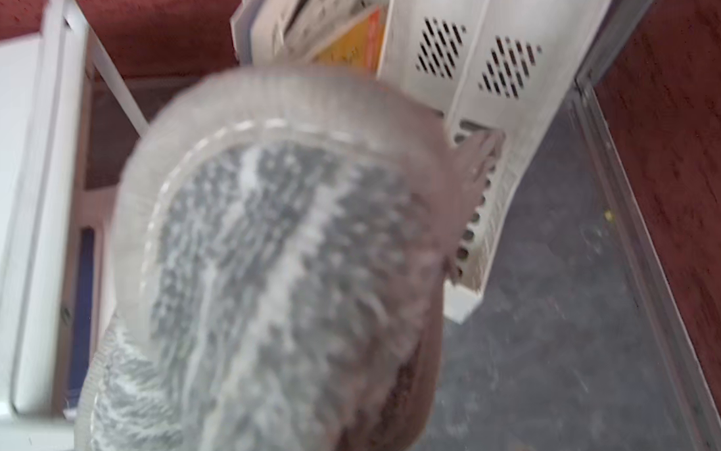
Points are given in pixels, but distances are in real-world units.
### Q: distance between the spot at (17, 424) and the spot at (6, 403)?
Around 1.2 cm, point to point.

### Q: distance between the spot at (441, 9) and the spot at (50, 198)?
Around 44.7 cm, point to point.

### Q: distance between the spot at (710, 134) and the spot at (313, 393)?
Around 59.1 cm, point to point.

### How much more depth does the spot at (710, 134) have than the spot at (313, 393)?
45.5 cm behind.

### nearer the camera? the spot at (6, 403) or the spot at (50, 198)
The spot at (6, 403) is closest.

### From the camera, how far is the spot at (556, 292)?
About 55.0 cm.

### Please compare the spot at (17, 424) and the spot at (441, 9) and say which is nearer to the camera.
The spot at (17, 424) is closer to the camera.

